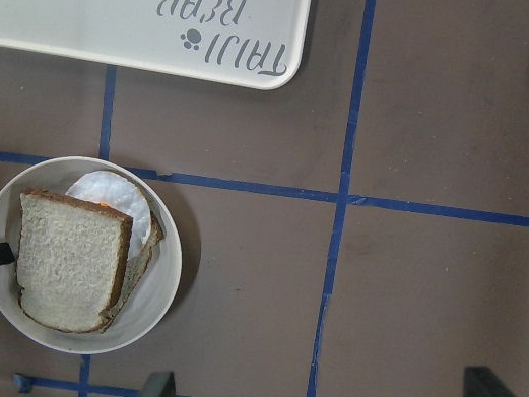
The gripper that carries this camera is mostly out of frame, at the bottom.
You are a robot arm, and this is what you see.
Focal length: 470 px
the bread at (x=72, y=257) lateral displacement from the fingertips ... left: 21.6 centimeters
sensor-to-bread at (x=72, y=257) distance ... 45.9 centimeters
